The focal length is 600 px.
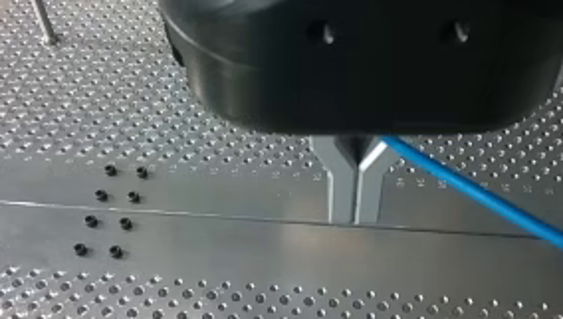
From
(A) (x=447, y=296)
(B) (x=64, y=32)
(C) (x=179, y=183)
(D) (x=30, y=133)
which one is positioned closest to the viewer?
(A) (x=447, y=296)

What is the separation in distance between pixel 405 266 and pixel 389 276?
17 millimetres

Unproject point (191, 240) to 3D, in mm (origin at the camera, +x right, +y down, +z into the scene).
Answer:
(-79, 71, 529)

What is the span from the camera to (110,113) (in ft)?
2.096

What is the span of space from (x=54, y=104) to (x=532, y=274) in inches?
19.66

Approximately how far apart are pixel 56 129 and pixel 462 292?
42.4 cm

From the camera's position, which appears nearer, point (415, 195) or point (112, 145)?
point (415, 195)

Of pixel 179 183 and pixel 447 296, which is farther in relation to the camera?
pixel 179 183

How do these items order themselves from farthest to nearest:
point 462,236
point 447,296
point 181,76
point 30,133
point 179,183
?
point 181,76
point 30,133
point 179,183
point 462,236
point 447,296

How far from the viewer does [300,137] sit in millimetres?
613

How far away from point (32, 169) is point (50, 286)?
137 millimetres

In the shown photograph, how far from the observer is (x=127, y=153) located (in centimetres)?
60.0

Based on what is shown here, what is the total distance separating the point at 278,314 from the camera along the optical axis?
0.480 meters

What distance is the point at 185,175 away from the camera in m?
0.580

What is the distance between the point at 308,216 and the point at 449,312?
0.148 metres

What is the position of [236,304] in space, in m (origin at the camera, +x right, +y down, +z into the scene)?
(-0.036, 0.117, 0.486)

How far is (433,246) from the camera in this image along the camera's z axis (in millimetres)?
520

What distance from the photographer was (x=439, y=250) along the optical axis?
0.518 m

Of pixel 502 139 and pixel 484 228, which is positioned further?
pixel 502 139

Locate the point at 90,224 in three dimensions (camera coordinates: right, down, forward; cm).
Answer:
(-16.9, 5.8, 54.0)

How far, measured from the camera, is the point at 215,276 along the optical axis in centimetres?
50.5

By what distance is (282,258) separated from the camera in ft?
1.689

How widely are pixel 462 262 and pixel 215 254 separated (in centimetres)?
21.3
